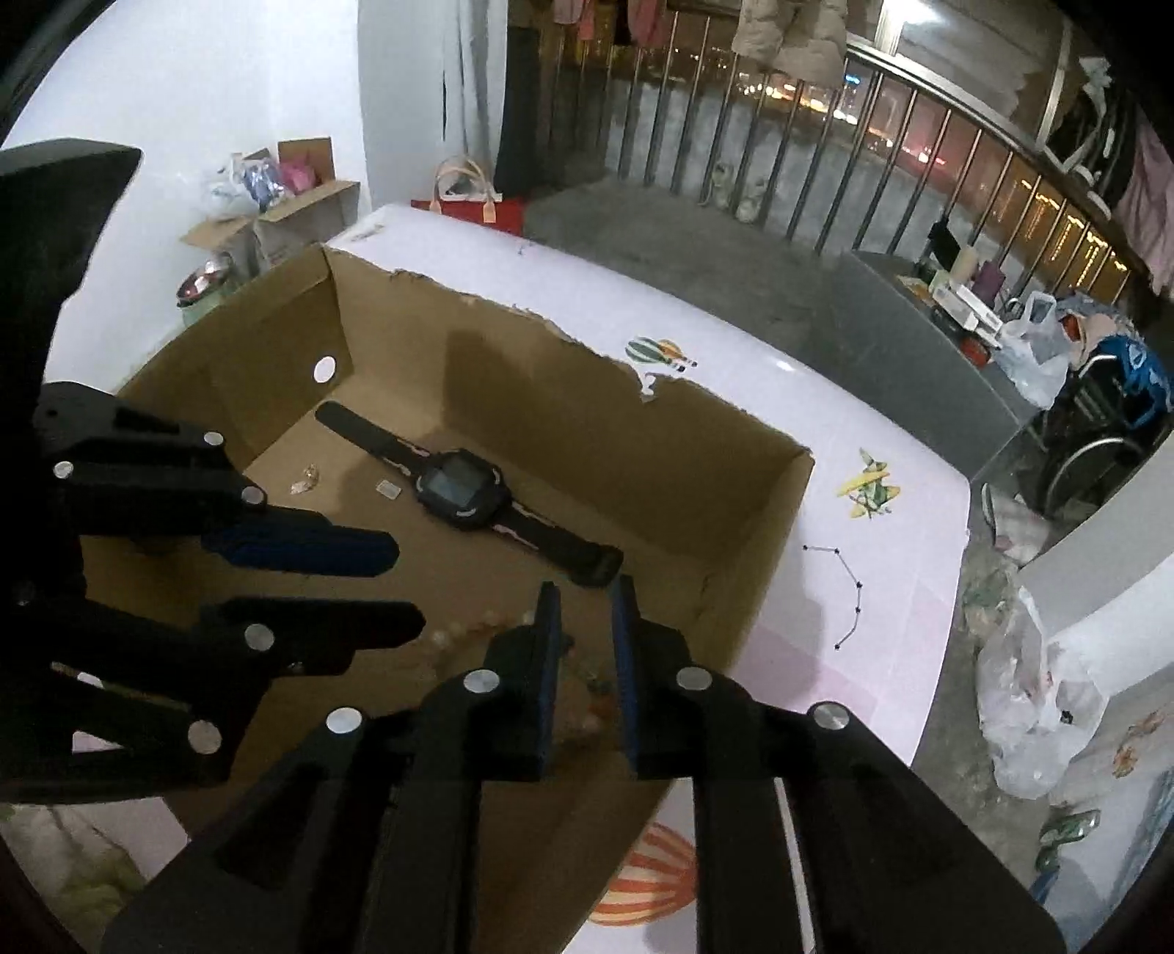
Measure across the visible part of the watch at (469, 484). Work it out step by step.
Real size ≈ 4.2 cm
Opposite edges: (448, 523), (484, 459)
Size in pixels = √((484 − 448)² + (523 − 459)²) = 73 px
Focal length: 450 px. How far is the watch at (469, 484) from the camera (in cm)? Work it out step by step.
Depth = focal length × real size / size in pixels = 450 × 4.2 / 73 = 25.9 cm
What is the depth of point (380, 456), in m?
0.267
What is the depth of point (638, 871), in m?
0.153
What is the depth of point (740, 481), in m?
0.176
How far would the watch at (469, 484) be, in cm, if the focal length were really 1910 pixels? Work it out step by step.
Depth = focal length × real size / size in pixels = 1910 × 4.2 / 73 = 109.9 cm
